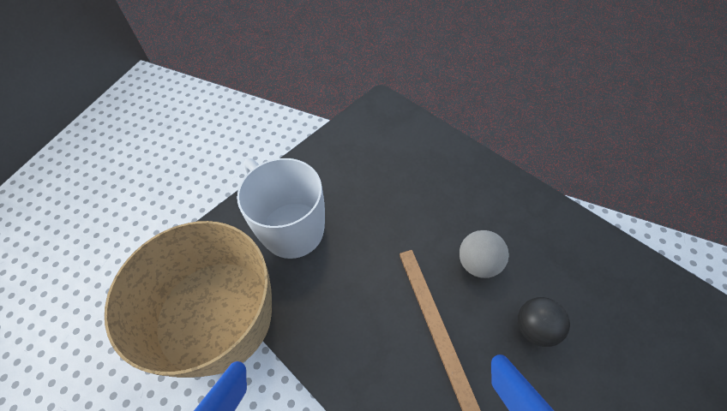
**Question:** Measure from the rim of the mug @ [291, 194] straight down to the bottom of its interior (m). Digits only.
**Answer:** 0.07

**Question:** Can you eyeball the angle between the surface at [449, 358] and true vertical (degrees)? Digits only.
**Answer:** 90

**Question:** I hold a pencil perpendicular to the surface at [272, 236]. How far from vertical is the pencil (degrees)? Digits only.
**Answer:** 89

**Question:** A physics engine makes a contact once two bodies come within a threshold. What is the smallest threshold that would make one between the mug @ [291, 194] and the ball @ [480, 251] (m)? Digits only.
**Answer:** 0.13

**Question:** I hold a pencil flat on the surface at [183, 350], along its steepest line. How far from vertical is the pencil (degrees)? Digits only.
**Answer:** 90

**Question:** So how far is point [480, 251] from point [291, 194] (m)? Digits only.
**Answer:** 0.19

